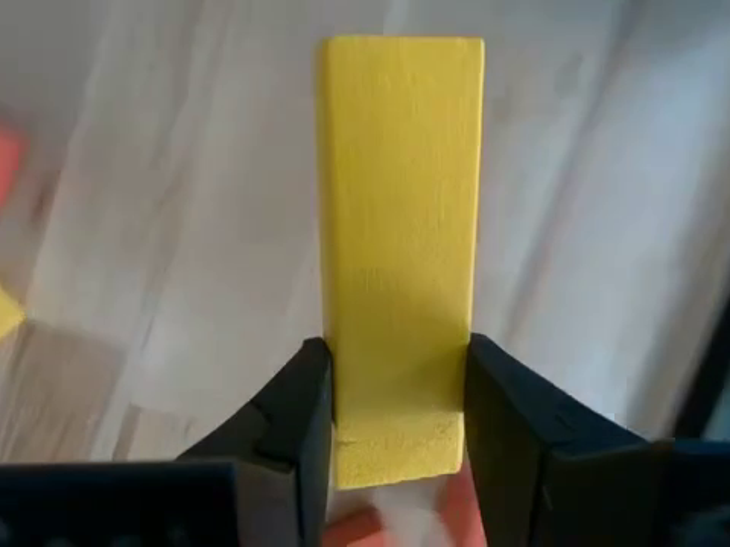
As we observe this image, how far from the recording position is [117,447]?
18.6cm

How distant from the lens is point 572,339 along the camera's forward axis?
21.7 cm

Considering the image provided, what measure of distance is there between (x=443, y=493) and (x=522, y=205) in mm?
128

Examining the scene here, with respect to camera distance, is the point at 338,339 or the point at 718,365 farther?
the point at 718,365

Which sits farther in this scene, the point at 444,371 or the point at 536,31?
the point at 536,31

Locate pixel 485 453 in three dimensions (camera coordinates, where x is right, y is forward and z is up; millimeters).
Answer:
(19, 78, -28)

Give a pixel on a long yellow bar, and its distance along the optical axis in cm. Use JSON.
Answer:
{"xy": [399, 242], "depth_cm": 9.2}

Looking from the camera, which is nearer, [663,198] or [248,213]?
[248,213]

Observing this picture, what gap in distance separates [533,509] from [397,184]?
55mm

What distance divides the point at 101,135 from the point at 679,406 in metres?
0.270

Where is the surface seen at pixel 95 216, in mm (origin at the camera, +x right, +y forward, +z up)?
(-97, 172, 20)

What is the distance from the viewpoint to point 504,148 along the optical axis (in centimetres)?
19.8

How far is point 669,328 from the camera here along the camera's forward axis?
0.740ft

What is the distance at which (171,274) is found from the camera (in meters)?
0.180

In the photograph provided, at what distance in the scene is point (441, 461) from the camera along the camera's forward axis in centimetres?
10.5

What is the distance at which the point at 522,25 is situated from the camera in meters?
0.192

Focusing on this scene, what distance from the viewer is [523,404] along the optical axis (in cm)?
7.4

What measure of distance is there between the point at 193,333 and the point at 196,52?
0.102 meters
